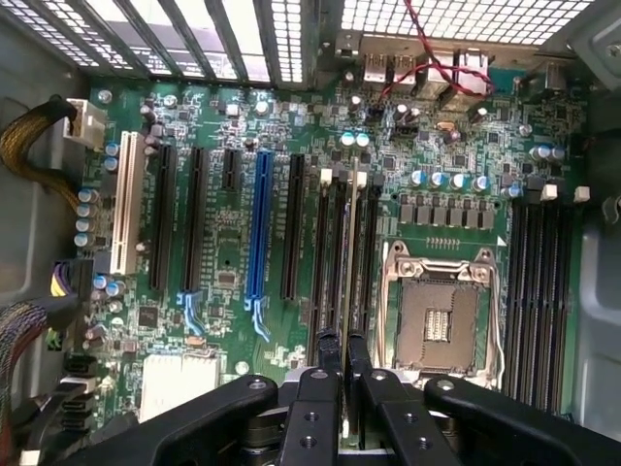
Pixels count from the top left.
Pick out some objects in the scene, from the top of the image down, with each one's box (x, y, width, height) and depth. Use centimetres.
1. green computer motherboard: [80, 69, 506, 353], 23.5 cm
2. black yellow cable bundle: [0, 95, 79, 115], 17.1 cm
3. white PCI slot: [110, 131, 36, 144], 22.5 cm
4. black PCIe slot: [149, 146, 29, 145], 23.2 cm
5. black PCIe slot: [181, 148, 28, 144], 23.1 cm
6. black RAM slot: [222, 149, 20, 42], 23.2 cm
7. blue PCIe slot: [245, 150, 29, 191], 23.1 cm
8. black PCIe slot: [280, 153, 25, 147], 23.6 cm
9. black PCIe slot: [326, 181, 21, 147], 23.7 cm
10. black PCIe slot: [360, 185, 21, 150], 22.8 cm
11. black PCIe slot: [307, 187, 23, 178], 23.8 cm
12. black PCIe slot: [348, 192, 16, 136], 23.7 cm
13. black PCIe slot: [503, 202, 25, 196], 23.8 cm
14. black PCIe slot: [518, 205, 24, 199], 23.8 cm
15. black PCIe slot: [534, 206, 25, 205], 23.8 cm
16. black PCIe slot: [548, 207, 26, 206], 23.9 cm
17. black yellow cable bundle: [0, 294, 81, 172], 16.2 cm

